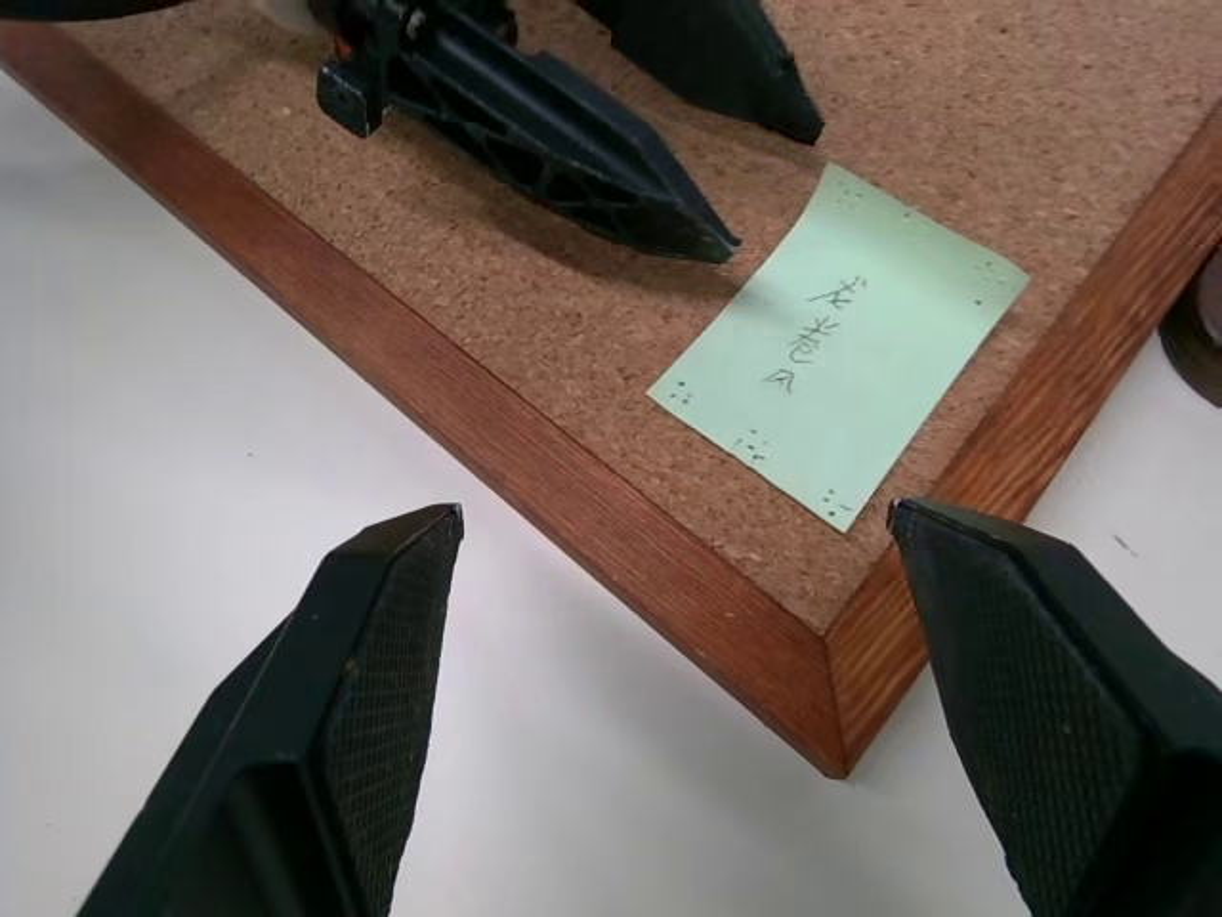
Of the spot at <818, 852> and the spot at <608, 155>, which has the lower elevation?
the spot at <818, 852>
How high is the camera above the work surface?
163 millimetres
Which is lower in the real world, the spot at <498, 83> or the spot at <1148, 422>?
the spot at <1148, 422>
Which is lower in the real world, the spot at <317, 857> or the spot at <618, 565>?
the spot at <618, 565>
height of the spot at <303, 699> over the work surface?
99 millimetres
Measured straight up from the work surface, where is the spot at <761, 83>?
28 millimetres
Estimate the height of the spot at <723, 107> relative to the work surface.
16 millimetres
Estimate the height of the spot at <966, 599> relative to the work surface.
76 millimetres
